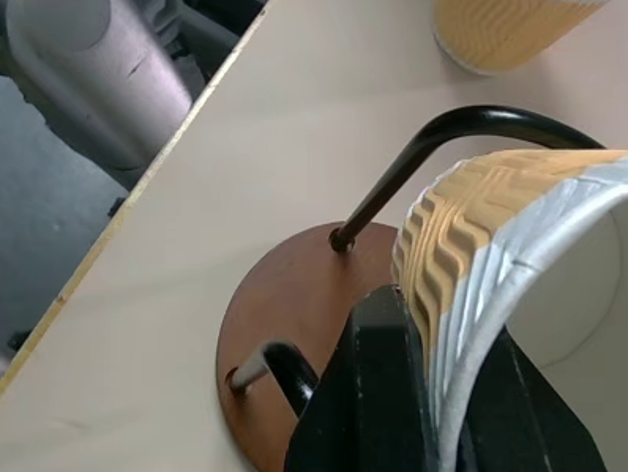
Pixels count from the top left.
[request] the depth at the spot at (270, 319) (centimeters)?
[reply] 22.8cm.
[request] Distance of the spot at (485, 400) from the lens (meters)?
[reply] 0.064m.
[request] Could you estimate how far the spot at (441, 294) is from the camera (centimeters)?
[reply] 7.1cm.
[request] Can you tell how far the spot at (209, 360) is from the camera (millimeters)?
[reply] 227mm.
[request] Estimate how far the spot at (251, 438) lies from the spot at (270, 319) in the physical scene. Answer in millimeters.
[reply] 41mm.
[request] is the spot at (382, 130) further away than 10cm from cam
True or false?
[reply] True.
